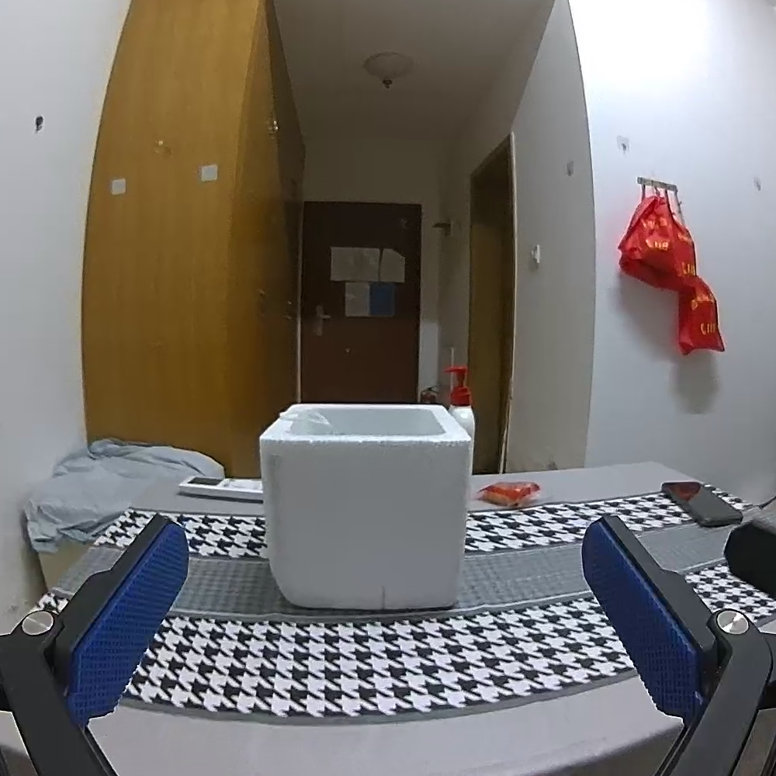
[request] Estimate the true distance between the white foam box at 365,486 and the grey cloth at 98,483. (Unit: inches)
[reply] 49.0
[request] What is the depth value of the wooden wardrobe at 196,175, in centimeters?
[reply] 148.9
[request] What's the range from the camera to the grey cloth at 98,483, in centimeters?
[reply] 125.3
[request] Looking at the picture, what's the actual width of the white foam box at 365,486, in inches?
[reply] 6.7
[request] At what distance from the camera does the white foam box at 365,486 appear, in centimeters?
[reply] 38.4
